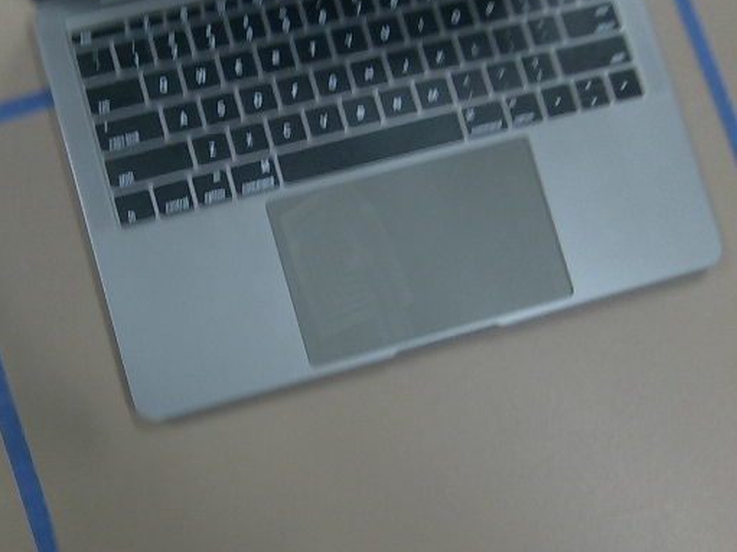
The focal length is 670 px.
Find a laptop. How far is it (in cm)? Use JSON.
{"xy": [348, 160], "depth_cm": 33.3}
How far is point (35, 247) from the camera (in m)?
0.323
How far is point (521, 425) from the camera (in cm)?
33.5
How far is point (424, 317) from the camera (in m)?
0.333
